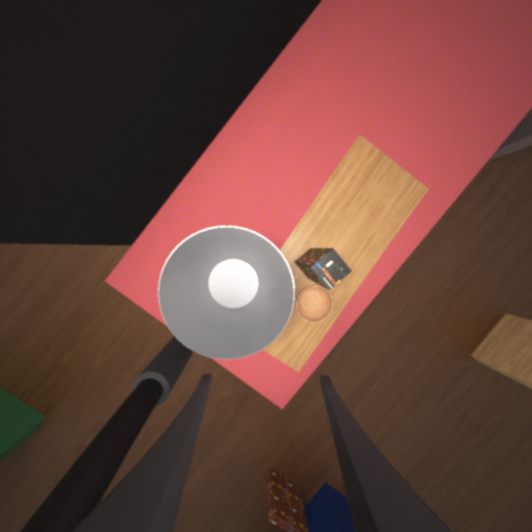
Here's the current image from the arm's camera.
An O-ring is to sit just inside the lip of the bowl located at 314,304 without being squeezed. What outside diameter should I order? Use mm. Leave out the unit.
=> 84
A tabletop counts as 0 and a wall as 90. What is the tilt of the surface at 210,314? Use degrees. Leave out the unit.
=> 57
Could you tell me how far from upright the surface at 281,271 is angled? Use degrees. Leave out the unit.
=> 27
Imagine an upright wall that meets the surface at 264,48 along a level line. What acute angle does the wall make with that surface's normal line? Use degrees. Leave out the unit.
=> 90
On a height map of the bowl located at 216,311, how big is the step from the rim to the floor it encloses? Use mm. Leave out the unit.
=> 117
